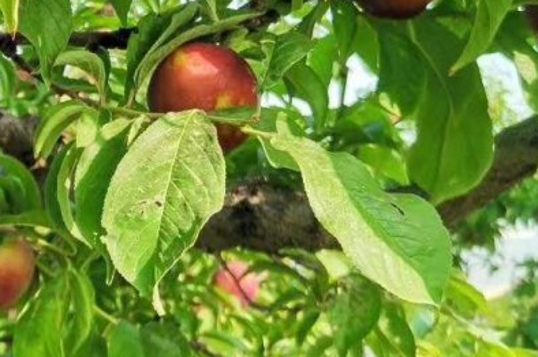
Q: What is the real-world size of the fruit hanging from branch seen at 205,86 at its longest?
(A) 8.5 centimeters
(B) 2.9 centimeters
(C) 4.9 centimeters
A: C
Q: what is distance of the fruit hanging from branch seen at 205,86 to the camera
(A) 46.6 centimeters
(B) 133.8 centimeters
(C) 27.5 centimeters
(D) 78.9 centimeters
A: D
